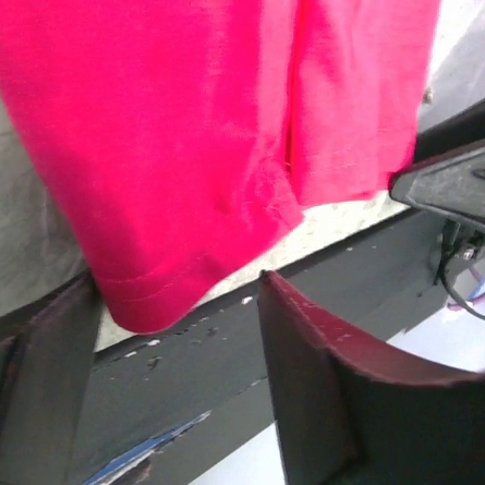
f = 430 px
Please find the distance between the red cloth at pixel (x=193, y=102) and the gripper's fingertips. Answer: 2.3 inches
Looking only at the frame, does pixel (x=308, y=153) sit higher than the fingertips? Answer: yes
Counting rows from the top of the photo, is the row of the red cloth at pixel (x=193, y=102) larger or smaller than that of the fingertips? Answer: smaller
